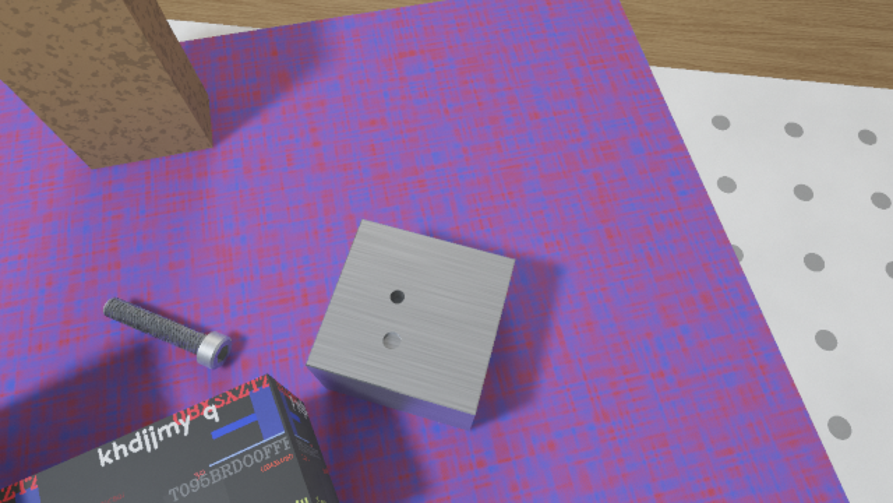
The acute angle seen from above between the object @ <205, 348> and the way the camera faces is 70°.
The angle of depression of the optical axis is 66°.
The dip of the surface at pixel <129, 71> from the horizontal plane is 90°.
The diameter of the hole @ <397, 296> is 0.6 centimetres.
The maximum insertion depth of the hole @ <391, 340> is 0.3 centimetres.
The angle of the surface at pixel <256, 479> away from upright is 90°.
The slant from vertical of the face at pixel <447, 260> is 90°.
